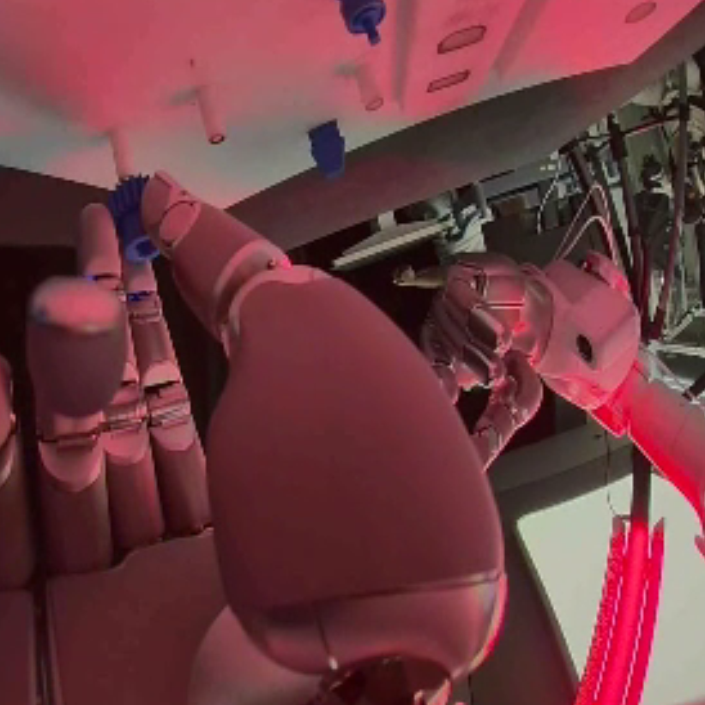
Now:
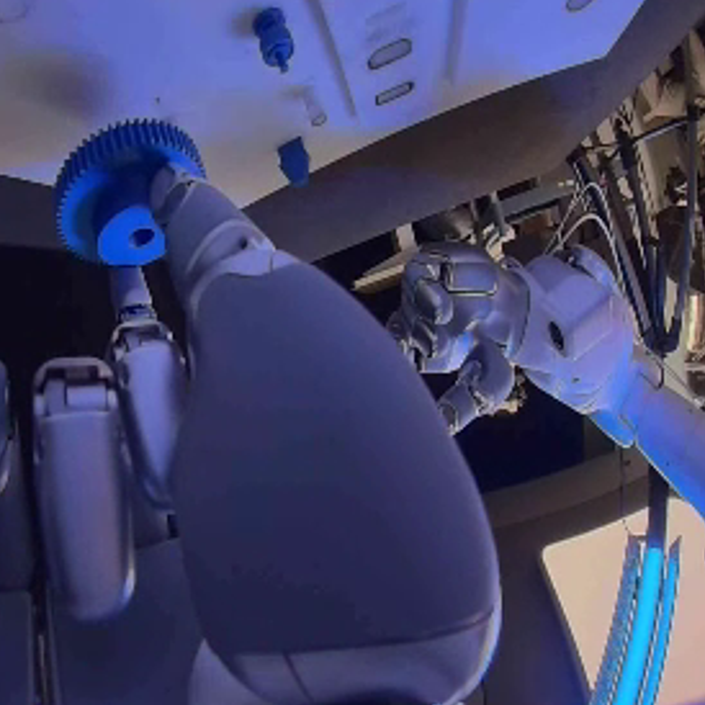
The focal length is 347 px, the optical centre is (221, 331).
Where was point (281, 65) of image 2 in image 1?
[370, 35]
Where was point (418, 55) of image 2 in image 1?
[485, 43]
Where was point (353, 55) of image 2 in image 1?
[429, 34]
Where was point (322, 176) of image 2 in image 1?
[347, 161]
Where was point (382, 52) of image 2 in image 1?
[456, 36]
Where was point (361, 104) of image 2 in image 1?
[413, 88]
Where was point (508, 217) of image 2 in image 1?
[488, 199]
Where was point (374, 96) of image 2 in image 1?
[429, 82]
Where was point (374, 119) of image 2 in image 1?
[418, 106]
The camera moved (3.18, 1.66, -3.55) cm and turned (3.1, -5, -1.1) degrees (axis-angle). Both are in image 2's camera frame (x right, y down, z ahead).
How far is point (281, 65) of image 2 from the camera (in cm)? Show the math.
Same point in image 1: (370, 35)
Lens distortion: too large to triangulate
Depth by eye ≈ 12.3 cm
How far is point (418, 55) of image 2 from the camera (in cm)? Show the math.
Same point in image 1: (485, 43)
Lens distortion: too large to triangulate
Depth by eye ≈ 14.3 cm
